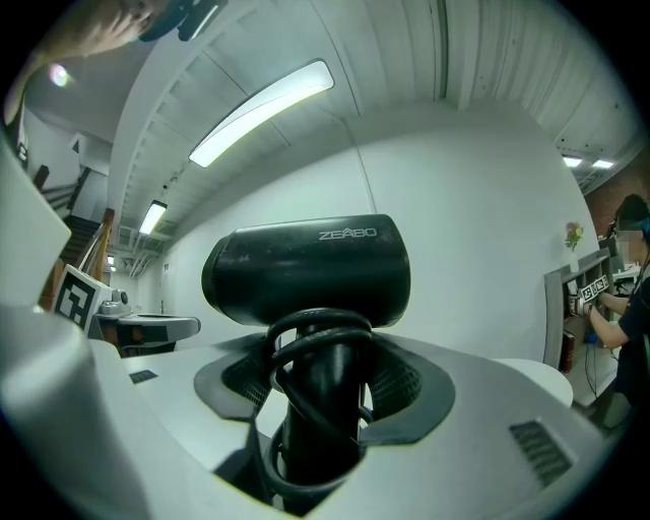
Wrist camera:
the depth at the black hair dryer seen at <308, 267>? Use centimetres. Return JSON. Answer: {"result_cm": 8.5}
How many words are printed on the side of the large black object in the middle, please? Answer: There is one word printed on it.
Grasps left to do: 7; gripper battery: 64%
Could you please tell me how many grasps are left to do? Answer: 7 grasps
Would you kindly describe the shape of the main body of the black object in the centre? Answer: It is roughly cylindrical, like a barrel lying on its side.
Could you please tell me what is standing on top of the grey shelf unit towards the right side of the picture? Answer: A bunch of flowers
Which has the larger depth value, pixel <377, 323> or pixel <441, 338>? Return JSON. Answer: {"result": "pixel <441, 338>"}
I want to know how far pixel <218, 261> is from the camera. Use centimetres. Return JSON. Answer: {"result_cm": 9.1}
